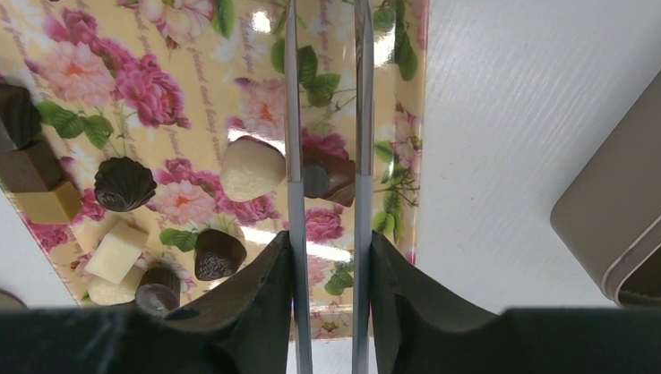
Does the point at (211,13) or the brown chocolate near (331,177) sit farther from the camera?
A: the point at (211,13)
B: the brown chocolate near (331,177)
B
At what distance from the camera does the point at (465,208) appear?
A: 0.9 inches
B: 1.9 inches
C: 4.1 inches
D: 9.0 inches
D
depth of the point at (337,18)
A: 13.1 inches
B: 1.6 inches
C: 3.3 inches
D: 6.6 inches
D
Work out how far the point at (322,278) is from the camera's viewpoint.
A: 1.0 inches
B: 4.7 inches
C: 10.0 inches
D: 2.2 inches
C
